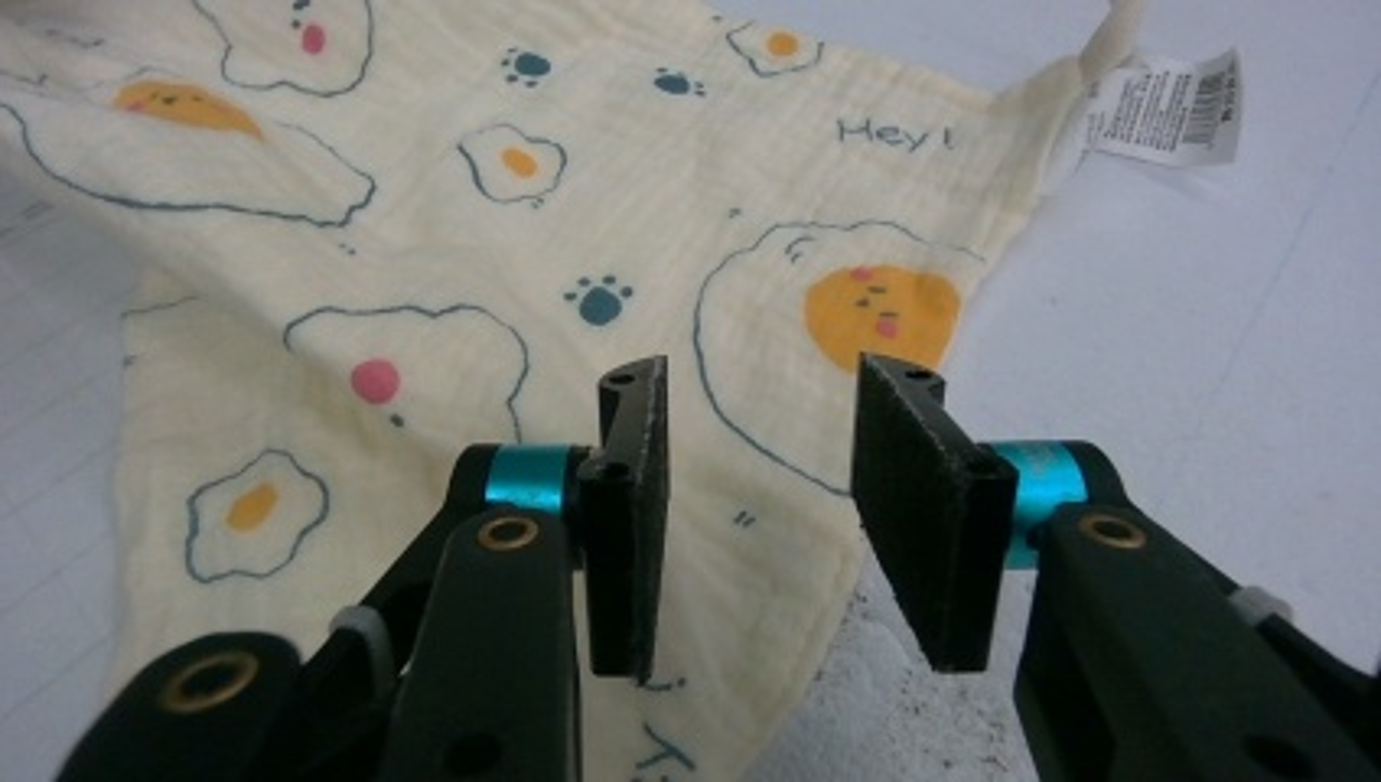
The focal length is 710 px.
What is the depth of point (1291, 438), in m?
0.146
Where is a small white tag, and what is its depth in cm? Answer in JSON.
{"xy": [1164, 109], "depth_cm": 20.4}
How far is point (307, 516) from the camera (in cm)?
14.0
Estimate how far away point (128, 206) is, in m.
0.160
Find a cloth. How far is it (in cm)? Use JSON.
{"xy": [457, 203], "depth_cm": 18.7}
